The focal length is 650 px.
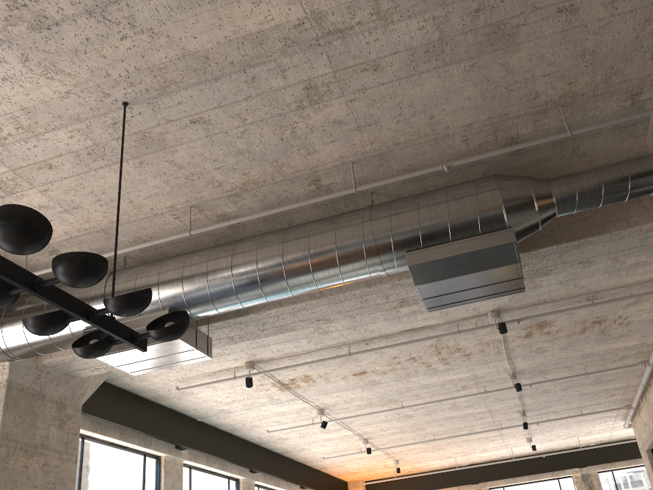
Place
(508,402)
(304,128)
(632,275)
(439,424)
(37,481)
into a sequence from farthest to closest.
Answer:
(439,424), (508,402), (632,275), (37,481), (304,128)

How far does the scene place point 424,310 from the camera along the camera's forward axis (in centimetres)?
604

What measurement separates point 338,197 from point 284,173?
0.49 meters

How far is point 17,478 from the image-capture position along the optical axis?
4.95 m

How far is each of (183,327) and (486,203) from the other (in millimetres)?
1971

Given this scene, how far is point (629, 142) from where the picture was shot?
422cm

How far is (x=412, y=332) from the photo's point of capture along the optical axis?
652 centimetres

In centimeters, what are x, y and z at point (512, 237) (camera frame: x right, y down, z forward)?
(110, -4, 383)

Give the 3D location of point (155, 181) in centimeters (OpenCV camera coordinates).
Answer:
(-107, -40, 410)

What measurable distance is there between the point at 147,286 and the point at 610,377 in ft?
22.6

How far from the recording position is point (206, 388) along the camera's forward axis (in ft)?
24.5

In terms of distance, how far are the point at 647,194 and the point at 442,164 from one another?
4.03 ft

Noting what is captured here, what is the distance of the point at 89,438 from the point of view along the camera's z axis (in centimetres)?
681

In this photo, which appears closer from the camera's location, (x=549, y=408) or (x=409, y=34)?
(x=409, y=34)

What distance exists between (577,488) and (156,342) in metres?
11.7

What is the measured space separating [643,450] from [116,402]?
8734mm

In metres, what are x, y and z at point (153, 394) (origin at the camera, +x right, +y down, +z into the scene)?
(-1.98, 1.71, 7.48)

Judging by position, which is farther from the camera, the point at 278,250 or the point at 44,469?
the point at 44,469

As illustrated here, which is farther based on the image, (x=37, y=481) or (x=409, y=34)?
(x=37, y=481)

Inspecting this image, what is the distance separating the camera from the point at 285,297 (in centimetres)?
435

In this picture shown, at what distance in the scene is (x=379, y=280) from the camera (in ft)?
15.3

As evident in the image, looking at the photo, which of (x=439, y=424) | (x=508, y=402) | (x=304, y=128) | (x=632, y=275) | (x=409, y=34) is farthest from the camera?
(x=439, y=424)

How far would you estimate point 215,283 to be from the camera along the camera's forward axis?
429 cm
